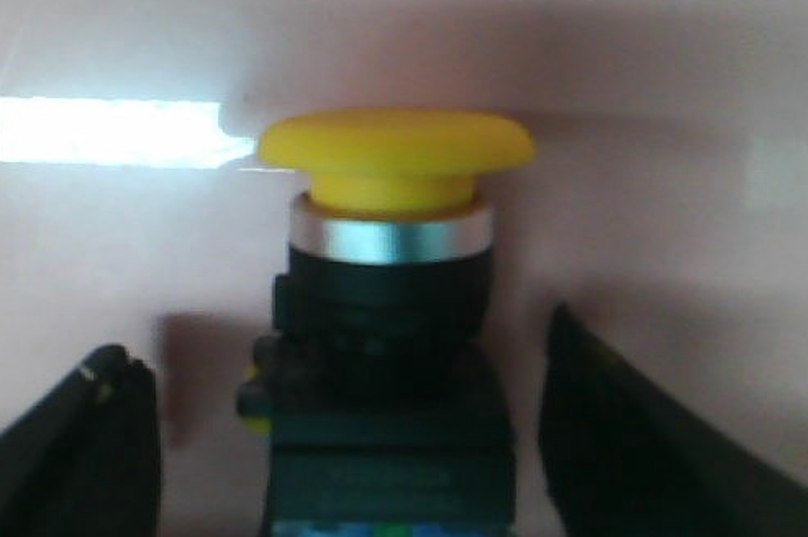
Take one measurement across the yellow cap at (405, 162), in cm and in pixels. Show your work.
Physical size ≈ 3.5 cm
Opposite edges: (269, 162), (525, 162)
Size in pixels = 525 - 269 = 256 px
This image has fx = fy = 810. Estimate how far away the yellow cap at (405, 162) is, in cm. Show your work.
Depth = focal length · physical size / size in pixels = 810 · 3.5 / 256 = 11.1 cm
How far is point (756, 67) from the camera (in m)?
0.136
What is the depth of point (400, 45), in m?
0.135
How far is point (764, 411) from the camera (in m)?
0.141
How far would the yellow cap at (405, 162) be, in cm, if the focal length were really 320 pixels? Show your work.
Depth = focal length · physical size / size in pixels = 320 · 3.5 / 256 = 4.4 cm
